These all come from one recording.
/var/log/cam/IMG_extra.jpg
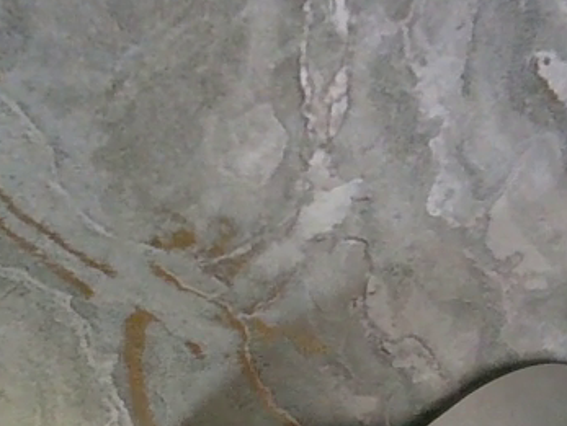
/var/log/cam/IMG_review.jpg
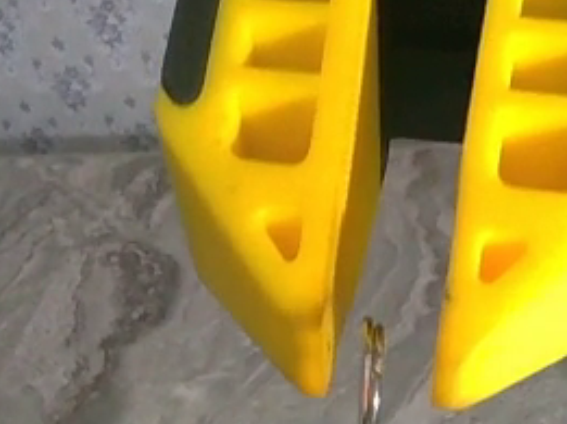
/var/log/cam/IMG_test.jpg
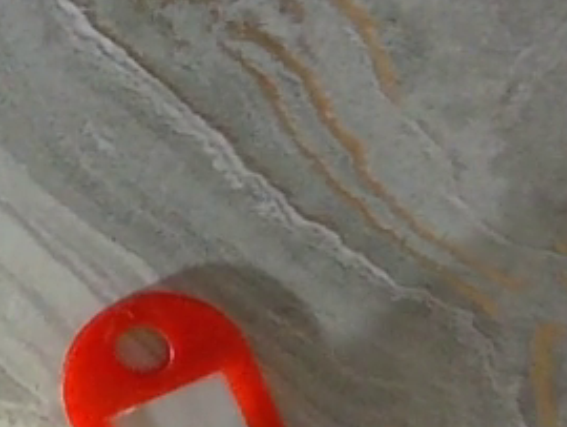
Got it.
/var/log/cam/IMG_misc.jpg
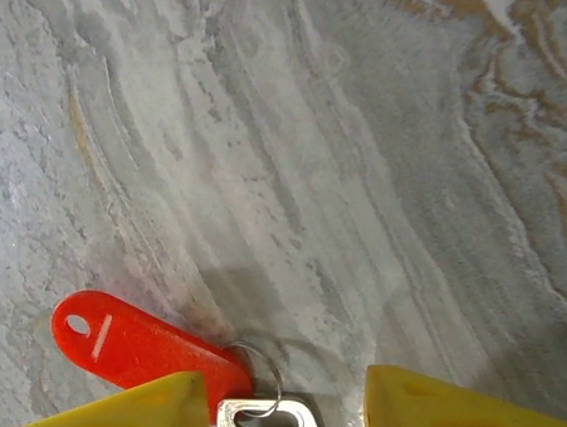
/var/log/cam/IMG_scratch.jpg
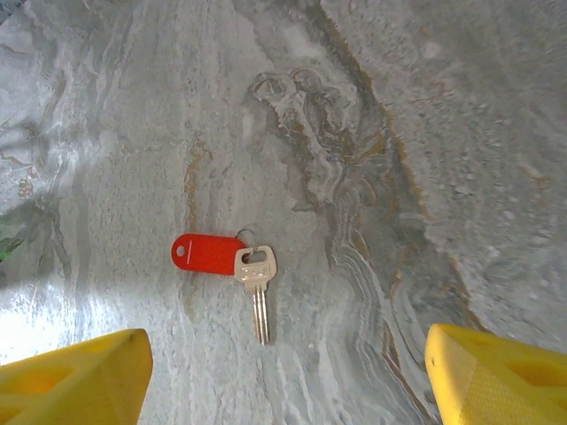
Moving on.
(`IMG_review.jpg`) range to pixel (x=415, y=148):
71.1 centimeters.
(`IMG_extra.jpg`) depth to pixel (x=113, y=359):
7.9 centimeters.
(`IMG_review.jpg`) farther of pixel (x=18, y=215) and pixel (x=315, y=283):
Pixel (x=18, y=215).
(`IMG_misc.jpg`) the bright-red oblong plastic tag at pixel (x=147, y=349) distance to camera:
11.0 centimeters.
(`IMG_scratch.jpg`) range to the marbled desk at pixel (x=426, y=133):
18.0 centimeters.
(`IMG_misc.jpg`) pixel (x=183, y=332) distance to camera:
11.1 centimeters.
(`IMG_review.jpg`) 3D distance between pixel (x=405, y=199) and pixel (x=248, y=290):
56.0 centimeters.
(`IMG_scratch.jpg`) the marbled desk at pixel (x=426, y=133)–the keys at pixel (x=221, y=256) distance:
13.0 centimeters.
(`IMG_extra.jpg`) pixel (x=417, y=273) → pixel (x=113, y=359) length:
4.4 centimeters.
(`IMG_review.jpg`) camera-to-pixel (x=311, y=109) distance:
10.7 centimeters.
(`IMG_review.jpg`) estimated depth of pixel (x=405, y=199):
65.4 centimeters.
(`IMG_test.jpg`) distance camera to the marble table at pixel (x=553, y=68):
8.8 centimeters.
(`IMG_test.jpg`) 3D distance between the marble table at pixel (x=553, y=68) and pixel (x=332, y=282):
3.2 centimeters.
